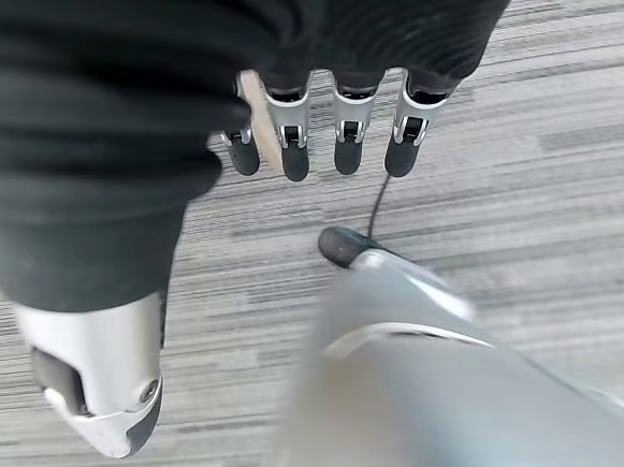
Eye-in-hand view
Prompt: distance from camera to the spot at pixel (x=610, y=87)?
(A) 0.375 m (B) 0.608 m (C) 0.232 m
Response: (B) 0.608 m

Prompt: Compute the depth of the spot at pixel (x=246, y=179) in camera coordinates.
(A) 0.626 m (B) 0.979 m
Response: (A) 0.626 m

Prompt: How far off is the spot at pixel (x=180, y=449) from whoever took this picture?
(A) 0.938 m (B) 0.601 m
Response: (B) 0.601 m

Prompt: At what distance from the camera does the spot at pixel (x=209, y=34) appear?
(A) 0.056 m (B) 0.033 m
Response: (A) 0.056 m

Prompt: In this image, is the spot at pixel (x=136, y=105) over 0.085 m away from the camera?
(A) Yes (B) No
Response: (B) No

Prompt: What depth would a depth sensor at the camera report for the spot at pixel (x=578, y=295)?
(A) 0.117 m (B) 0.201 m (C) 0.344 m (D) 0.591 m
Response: (D) 0.591 m

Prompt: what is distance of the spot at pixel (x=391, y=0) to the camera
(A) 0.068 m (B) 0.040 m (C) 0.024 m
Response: (A) 0.068 m

